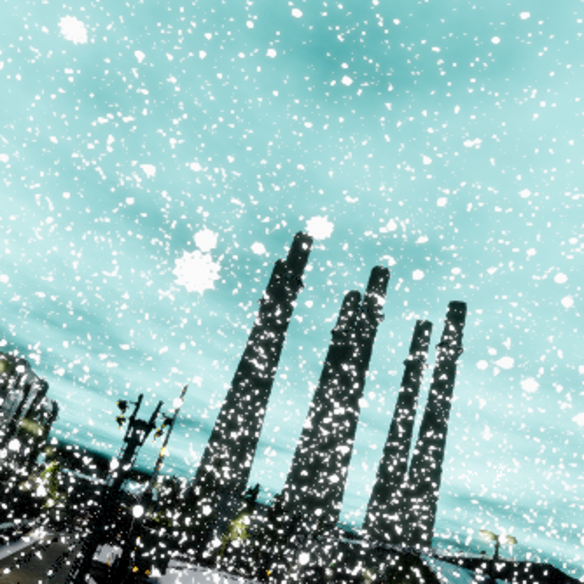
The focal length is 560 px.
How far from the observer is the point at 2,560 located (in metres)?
31.9

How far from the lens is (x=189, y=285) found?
221cm

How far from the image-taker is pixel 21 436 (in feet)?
213

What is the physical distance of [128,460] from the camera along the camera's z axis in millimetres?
26338

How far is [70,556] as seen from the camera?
43.5 metres

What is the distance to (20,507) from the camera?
3901cm

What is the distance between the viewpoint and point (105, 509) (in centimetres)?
2524

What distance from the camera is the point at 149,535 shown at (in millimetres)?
42819
